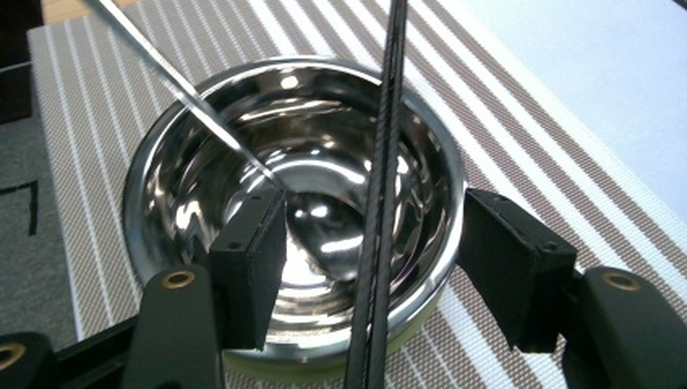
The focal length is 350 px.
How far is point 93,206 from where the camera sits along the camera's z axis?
0.190 m

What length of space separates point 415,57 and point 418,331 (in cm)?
18.3

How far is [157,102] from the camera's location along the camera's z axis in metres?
0.223

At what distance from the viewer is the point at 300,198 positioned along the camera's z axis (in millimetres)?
173

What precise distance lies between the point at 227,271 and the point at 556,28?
311 millimetres

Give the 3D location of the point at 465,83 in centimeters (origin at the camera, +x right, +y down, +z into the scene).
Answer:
(8.4, -7.6, 24.0)

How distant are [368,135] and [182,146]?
9.0 cm

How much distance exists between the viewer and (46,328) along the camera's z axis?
0.778 metres

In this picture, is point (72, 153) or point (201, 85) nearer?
point (201, 85)

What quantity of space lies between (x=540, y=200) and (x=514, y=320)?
0.149 metres

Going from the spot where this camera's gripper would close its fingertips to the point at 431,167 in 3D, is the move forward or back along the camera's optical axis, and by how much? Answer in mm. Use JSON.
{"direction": "forward", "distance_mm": 42}

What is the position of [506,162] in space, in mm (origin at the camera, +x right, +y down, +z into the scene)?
(98, -19, 211)

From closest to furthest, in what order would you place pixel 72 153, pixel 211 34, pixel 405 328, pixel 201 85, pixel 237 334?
pixel 237 334 < pixel 405 328 < pixel 201 85 < pixel 72 153 < pixel 211 34

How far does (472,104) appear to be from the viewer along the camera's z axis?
232 millimetres

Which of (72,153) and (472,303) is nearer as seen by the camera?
(472,303)

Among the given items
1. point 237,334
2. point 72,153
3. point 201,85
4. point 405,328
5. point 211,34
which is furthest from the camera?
point 211,34

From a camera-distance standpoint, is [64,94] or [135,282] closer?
[135,282]

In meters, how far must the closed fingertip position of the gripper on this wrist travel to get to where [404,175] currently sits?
0.065

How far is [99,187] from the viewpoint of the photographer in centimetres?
19.5

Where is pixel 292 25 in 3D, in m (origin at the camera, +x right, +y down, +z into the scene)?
(-0.038, -0.127, 0.261)

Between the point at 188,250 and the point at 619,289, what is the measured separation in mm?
145

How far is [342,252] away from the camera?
16.4cm

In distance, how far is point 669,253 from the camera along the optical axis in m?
0.188

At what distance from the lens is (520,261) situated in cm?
7.3

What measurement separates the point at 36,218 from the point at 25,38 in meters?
0.690

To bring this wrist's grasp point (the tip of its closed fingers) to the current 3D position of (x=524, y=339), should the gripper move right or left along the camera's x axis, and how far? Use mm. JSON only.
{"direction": "right", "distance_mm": 28}

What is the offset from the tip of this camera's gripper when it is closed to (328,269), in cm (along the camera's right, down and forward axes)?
(-1.7, 2.7, 4.9)
